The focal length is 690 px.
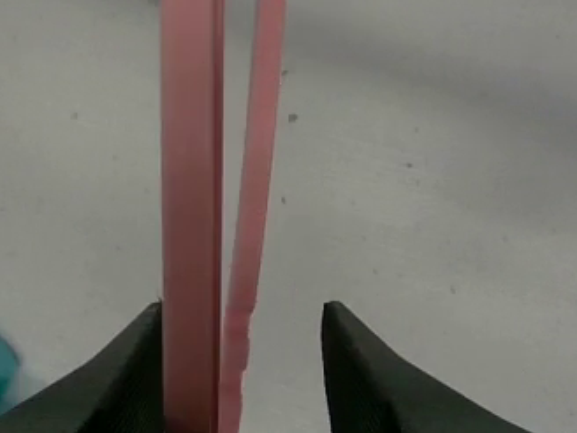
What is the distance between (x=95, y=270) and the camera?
15.96 inches

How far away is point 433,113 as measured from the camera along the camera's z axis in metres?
0.40

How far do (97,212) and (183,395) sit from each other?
0.31 meters

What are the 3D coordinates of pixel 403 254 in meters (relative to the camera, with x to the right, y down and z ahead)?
(0.065, 0.021, 0.396)

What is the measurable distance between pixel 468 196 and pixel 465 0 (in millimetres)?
111

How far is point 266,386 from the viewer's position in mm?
399

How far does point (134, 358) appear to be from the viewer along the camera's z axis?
111mm

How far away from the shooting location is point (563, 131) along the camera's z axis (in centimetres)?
39.3

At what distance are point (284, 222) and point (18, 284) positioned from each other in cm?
16.4

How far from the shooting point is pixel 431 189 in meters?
0.40

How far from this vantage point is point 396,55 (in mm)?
399

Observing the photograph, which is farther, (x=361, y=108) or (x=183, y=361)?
(x=361, y=108)

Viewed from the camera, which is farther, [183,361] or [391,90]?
[391,90]

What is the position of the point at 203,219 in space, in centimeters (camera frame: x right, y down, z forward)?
(-1.3, 0.0, 10.4)

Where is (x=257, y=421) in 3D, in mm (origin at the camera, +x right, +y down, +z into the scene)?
(-18, 118, 399)

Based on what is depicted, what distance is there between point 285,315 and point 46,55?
211 millimetres

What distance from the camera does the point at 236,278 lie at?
0.40 meters

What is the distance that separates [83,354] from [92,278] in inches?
1.78

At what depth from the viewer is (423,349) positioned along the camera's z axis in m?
0.40

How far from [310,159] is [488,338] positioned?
14.2 cm

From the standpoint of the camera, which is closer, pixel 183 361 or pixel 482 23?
pixel 183 361
